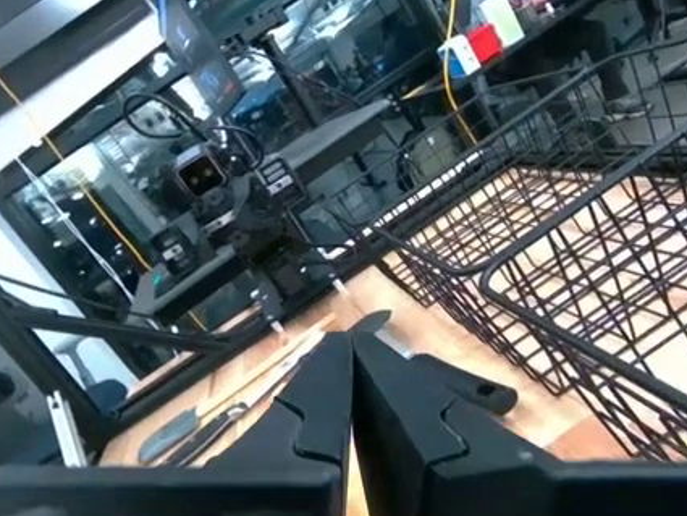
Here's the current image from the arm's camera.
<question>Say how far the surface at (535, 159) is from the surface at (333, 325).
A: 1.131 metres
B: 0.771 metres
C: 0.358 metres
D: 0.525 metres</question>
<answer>C</answer>
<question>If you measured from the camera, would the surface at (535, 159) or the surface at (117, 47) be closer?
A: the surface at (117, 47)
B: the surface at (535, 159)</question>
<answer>B</answer>
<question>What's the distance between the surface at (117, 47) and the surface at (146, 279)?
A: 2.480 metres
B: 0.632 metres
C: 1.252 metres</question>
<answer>A</answer>
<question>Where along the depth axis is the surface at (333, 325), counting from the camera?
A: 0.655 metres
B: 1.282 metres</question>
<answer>A</answer>
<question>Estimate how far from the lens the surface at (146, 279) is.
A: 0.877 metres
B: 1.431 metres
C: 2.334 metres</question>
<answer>B</answer>
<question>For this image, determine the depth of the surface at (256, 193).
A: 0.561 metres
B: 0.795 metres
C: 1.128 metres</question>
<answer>A</answer>
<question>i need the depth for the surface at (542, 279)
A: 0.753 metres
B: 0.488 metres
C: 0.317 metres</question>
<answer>B</answer>
